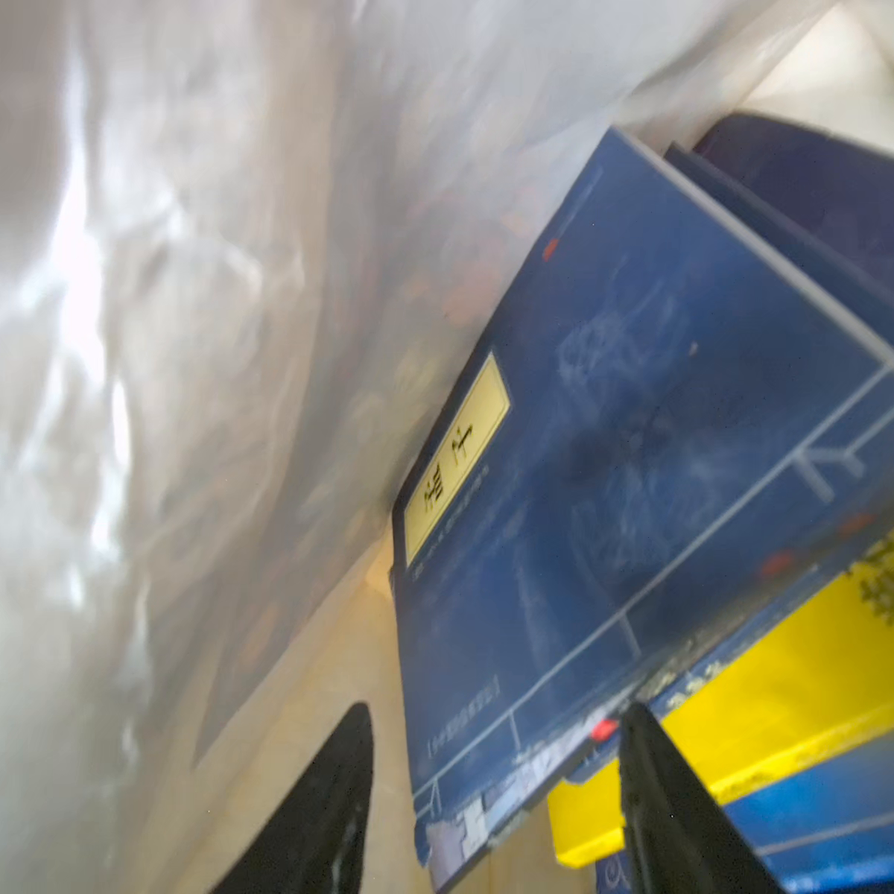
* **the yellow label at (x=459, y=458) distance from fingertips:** 4.2 in.
